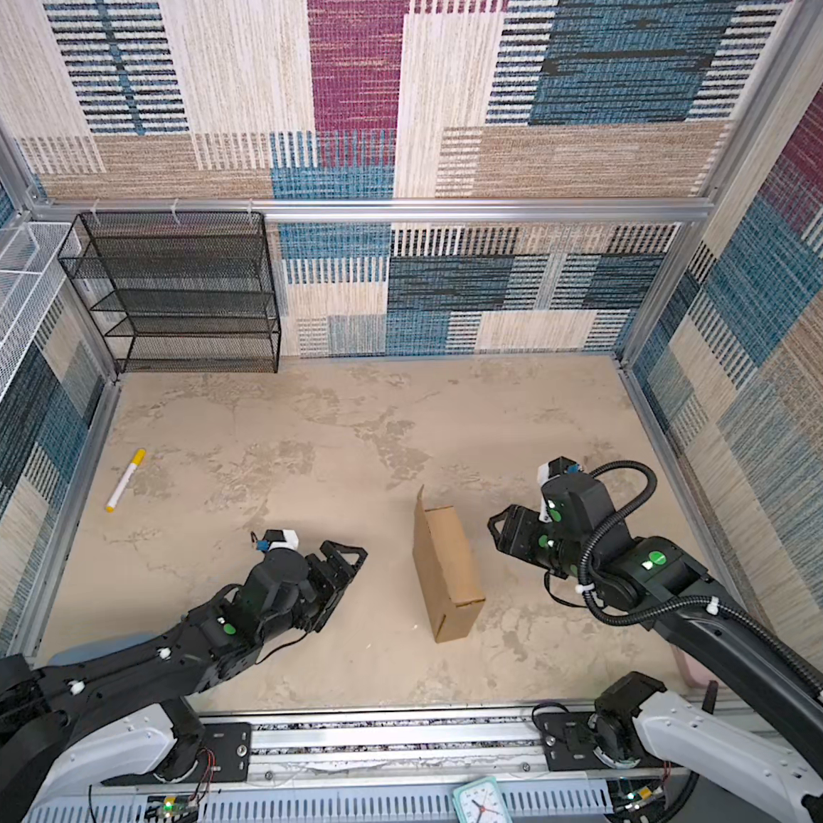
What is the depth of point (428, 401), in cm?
116.5
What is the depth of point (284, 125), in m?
0.868
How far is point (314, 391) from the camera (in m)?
1.183
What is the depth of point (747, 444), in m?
0.919
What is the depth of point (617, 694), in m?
0.680
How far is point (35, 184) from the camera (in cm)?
93.1
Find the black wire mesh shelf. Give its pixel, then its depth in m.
(171, 291), 1.126 m
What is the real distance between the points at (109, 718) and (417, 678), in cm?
46.2
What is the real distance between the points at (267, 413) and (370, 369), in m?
0.258
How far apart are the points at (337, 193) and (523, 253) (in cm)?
40.1
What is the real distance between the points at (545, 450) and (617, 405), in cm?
20.9
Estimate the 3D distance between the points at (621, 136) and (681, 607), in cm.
77.3
